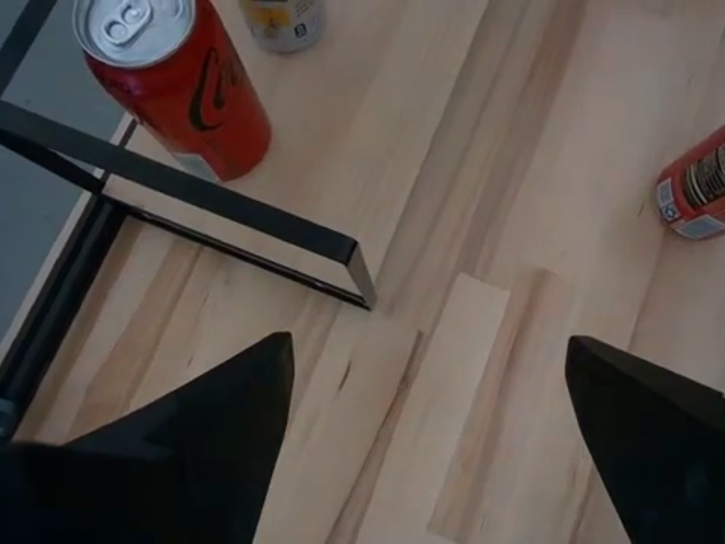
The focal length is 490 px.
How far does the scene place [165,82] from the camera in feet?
0.753

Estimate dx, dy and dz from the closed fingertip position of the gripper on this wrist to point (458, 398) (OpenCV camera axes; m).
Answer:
(0.050, 0.070, 0.235)

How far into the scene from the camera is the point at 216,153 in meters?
0.296

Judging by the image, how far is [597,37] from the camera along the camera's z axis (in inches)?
15.31

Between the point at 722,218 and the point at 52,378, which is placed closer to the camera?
the point at 722,218

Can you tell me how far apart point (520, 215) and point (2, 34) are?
5.532 feet

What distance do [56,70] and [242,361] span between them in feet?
5.465

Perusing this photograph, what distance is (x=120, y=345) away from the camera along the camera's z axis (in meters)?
0.368

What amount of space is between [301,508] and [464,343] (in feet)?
0.527

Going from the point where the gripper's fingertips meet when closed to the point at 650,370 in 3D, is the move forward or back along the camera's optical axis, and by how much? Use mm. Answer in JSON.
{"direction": "back", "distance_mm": 25}

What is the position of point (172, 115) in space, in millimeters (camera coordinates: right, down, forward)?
(-94, -78, 251)

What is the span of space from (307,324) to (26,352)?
19.8 cm

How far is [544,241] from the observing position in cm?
36.0

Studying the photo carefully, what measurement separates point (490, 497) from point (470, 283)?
15.1 centimetres

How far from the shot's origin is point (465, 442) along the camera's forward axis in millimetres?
338

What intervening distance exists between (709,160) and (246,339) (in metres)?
0.331

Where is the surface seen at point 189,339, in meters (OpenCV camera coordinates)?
(-0.125, 0.049, 0.365)

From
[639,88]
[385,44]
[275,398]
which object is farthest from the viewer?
[639,88]

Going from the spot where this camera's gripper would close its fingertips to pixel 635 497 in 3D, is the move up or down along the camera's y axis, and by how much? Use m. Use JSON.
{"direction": "down", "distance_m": 0.019}

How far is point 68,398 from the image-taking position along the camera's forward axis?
1.193ft

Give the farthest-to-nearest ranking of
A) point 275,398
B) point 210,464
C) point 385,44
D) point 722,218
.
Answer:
point 385,44 → point 722,218 → point 275,398 → point 210,464

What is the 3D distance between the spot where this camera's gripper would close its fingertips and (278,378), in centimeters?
3.8

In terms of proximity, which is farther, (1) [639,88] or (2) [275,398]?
(1) [639,88]

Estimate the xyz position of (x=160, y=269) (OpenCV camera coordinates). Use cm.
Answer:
(-15.0, -0.2, 37.6)

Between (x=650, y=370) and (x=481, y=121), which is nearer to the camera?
(x=650, y=370)

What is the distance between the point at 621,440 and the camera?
8.5 cm

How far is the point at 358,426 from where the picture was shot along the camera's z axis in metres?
0.345
